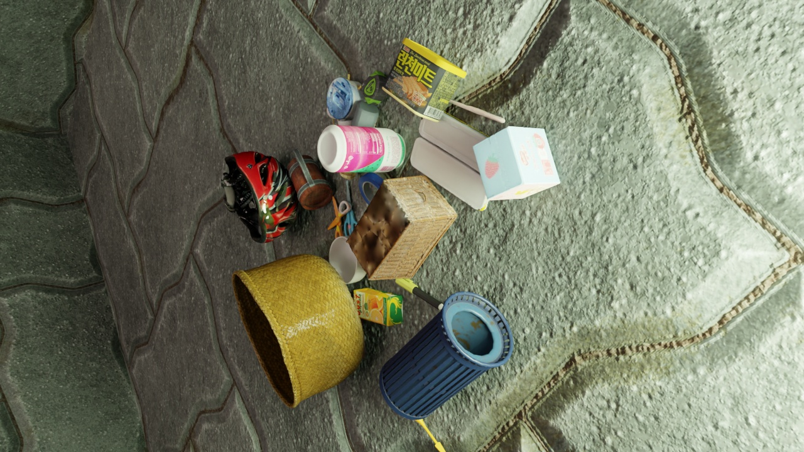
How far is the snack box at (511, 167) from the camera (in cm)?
89.8
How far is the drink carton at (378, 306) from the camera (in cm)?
122.4
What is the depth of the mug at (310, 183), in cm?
134.0
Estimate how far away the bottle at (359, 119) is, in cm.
121.9
